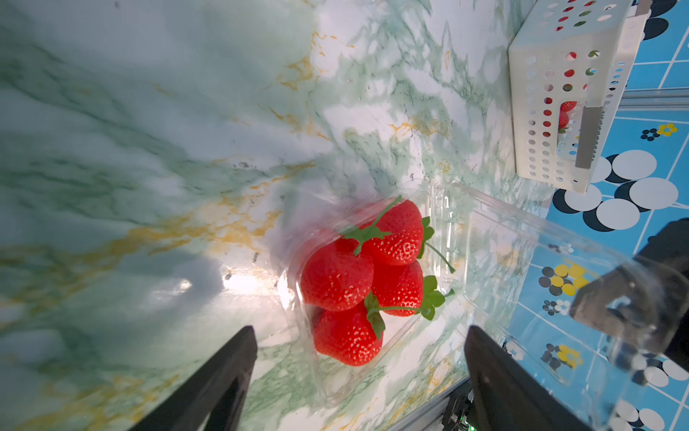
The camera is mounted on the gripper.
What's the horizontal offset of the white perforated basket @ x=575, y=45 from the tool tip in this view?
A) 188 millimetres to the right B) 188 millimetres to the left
A)
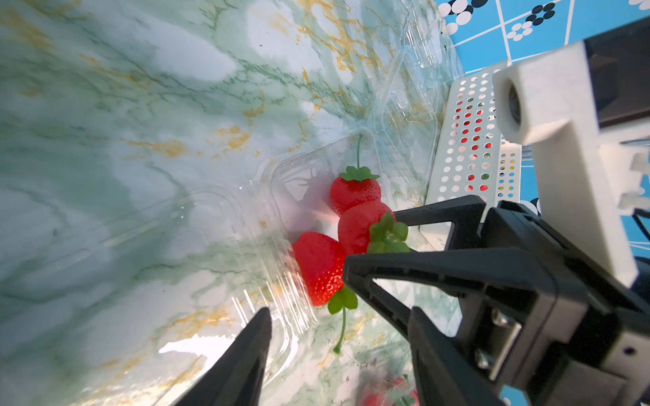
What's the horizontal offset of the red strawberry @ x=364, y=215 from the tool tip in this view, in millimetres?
17 millimetres to the right
